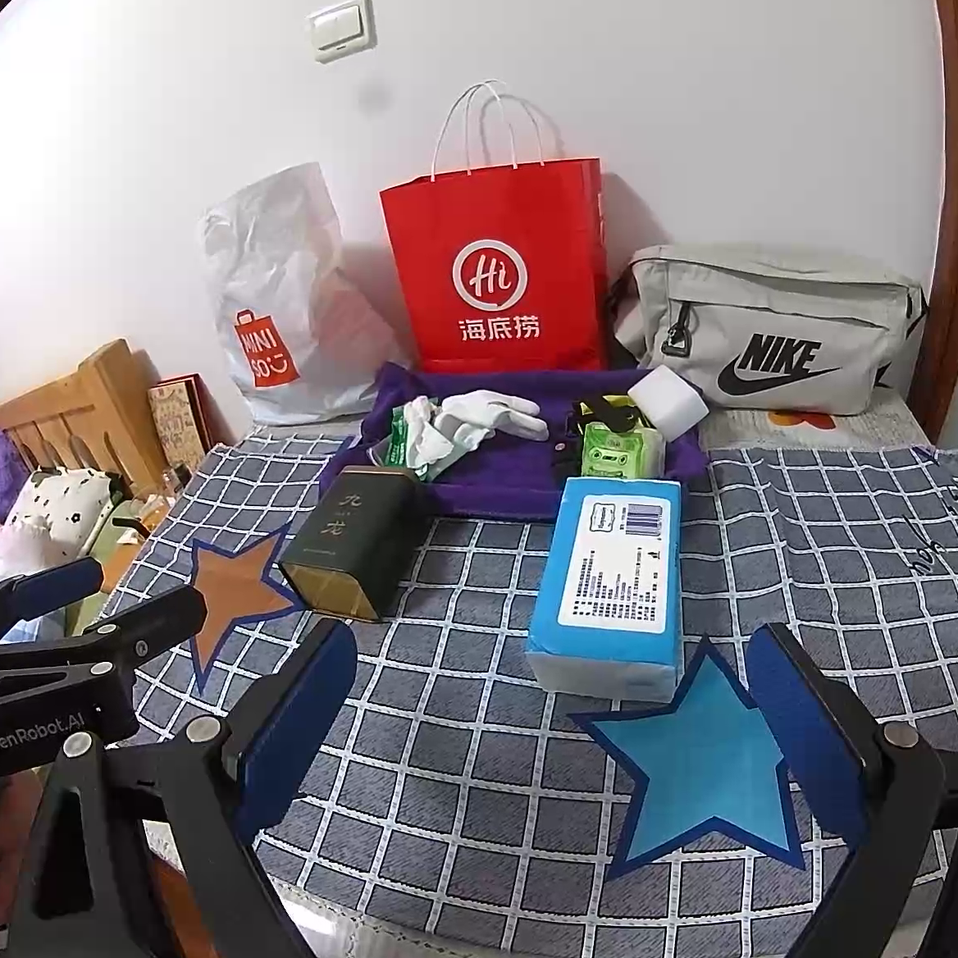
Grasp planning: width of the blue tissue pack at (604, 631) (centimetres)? 8.7 cm
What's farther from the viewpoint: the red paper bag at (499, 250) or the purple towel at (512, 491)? the red paper bag
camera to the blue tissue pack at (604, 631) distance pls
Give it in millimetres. 285 mm
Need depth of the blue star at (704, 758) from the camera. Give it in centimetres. 26.3 cm
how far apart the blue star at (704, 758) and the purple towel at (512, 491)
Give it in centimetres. 25.5 cm
